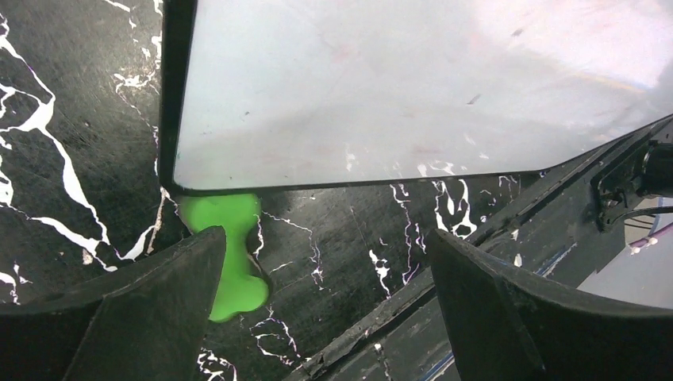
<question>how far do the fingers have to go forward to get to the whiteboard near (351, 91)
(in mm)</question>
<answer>15</answer>
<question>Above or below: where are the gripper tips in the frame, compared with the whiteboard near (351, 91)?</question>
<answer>below</answer>
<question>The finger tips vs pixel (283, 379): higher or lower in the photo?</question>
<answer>higher</answer>
